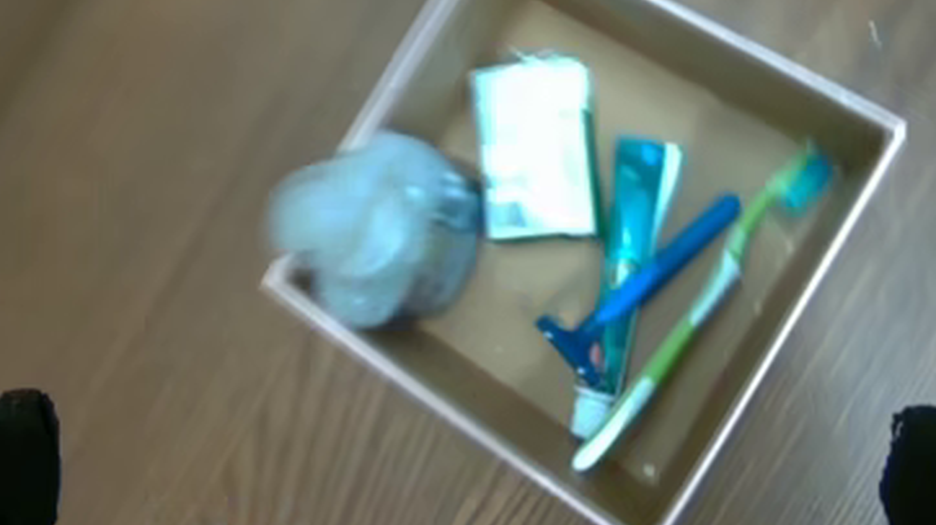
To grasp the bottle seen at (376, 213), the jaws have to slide left.
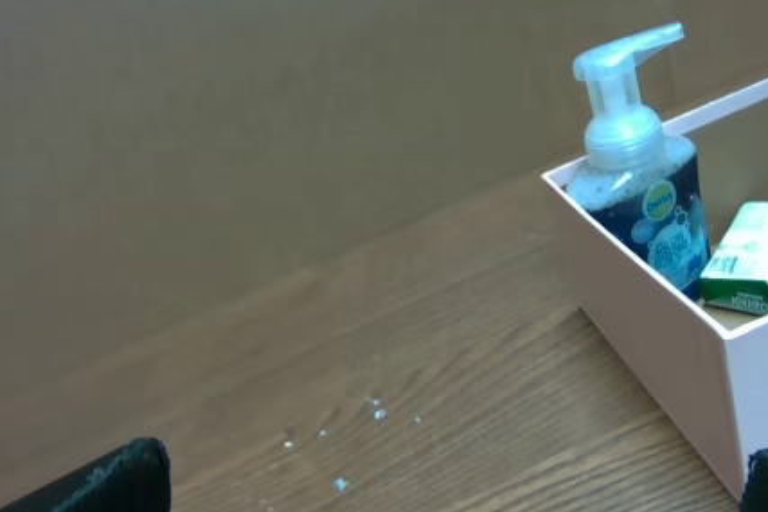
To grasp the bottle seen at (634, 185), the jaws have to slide right.
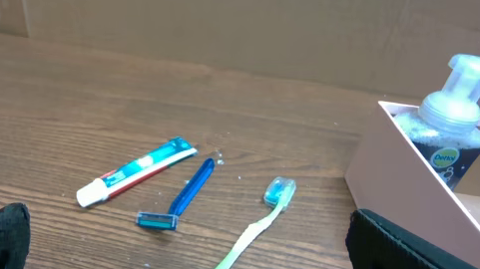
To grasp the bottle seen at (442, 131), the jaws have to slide right.
